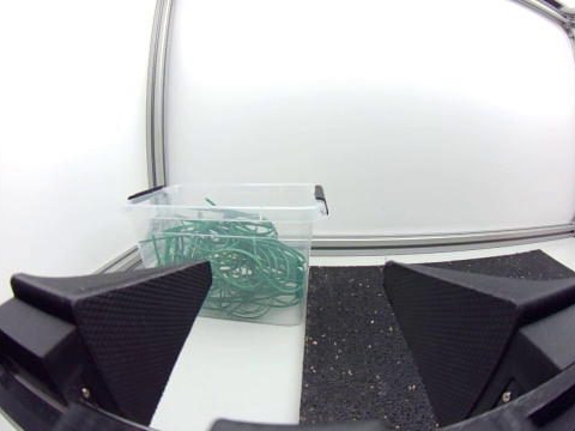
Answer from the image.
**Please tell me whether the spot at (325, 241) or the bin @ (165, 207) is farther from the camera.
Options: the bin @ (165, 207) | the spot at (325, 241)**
the spot at (325, 241)

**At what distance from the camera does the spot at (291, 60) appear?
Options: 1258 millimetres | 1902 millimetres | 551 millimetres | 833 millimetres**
551 millimetres

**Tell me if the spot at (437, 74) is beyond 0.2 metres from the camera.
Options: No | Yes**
Yes

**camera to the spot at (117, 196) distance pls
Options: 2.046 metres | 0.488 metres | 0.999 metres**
0.488 metres

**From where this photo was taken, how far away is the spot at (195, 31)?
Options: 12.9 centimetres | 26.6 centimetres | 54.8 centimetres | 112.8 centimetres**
54.8 centimetres

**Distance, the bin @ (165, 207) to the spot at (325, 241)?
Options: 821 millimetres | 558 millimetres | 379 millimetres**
379 millimetres

